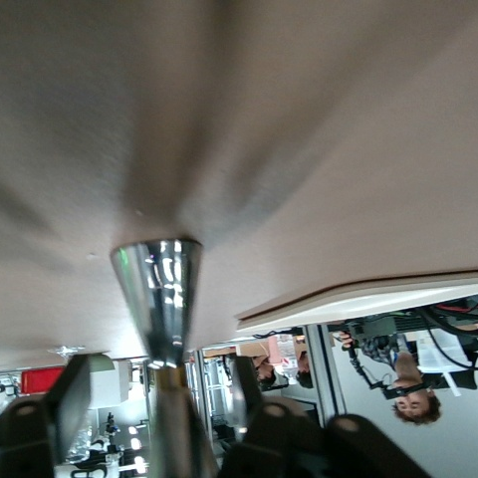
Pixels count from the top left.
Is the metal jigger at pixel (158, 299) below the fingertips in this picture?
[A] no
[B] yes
A
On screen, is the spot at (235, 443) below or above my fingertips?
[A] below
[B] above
A
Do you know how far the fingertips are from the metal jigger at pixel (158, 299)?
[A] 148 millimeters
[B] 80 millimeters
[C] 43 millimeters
C
